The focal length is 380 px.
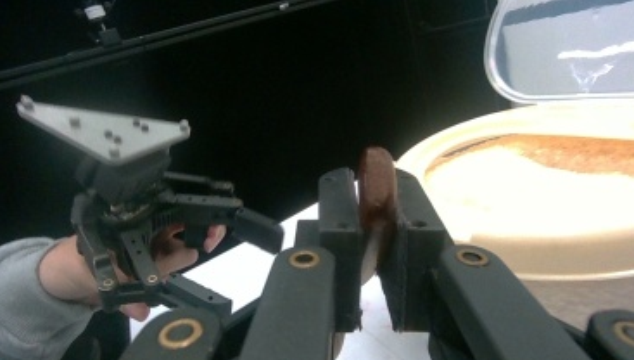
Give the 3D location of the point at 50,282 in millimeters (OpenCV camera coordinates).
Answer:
(-191, 74, 276)

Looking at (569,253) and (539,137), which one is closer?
(569,253)

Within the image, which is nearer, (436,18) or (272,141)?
(272,141)

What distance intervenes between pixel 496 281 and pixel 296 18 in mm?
1296

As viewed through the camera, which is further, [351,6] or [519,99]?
[351,6]

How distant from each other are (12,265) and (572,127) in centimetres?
41.9

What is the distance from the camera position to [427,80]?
1535mm

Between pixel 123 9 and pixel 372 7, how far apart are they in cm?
83.2

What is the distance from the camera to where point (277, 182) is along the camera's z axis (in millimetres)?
1315

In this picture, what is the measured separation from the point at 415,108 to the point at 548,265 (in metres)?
1.48

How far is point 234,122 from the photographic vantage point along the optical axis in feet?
3.92

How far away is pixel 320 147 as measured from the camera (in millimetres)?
1382

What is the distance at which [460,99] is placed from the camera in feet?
4.91

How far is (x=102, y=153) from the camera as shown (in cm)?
22.6

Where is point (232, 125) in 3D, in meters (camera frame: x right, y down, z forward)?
(-0.266, -0.172, 1.196)

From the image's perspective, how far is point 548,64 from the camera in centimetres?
28.2

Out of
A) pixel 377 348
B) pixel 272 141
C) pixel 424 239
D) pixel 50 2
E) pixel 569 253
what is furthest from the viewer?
pixel 272 141

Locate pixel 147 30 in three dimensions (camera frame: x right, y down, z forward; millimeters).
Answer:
(-456, -404, 1024)

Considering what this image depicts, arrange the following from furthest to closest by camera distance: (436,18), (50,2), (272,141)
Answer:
(436,18) > (272,141) > (50,2)

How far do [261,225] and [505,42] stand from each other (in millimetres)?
252

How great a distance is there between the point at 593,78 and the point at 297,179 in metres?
1.14

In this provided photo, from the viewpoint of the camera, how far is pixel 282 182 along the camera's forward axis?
132.6 cm

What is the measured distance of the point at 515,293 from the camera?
0.197 ft
